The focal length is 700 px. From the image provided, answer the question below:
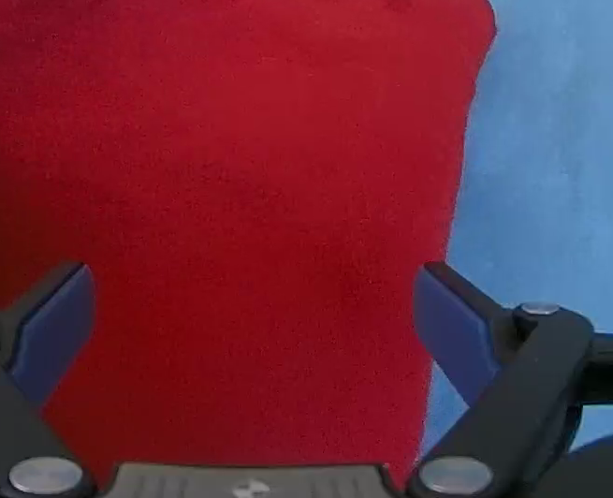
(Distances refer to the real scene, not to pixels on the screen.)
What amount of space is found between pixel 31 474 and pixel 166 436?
0.358 feet

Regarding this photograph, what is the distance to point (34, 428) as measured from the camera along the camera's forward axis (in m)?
0.068

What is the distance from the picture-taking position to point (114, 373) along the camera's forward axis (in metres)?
0.173

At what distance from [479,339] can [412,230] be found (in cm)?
8.9

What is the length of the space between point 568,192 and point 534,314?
5.62 inches

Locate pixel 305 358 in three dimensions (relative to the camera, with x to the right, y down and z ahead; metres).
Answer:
(0.000, 0.028, 0.177)

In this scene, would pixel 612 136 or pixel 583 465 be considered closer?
pixel 583 465

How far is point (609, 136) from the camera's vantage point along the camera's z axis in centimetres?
23.9

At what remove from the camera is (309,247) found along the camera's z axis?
189 millimetres

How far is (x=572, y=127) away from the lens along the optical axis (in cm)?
24.5

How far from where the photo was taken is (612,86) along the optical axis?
253 millimetres

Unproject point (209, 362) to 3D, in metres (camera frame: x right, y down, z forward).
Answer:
(-0.024, 0.029, 0.175)

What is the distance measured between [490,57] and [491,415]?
23.3 centimetres

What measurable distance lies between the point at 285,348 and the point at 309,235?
33 millimetres

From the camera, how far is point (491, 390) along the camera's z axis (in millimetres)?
78

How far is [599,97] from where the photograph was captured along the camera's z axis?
251mm

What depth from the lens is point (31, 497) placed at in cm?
5.8

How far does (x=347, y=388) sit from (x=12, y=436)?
4.54 inches

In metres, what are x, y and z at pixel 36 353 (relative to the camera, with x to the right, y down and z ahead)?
(-0.040, 0.017, 0.098)
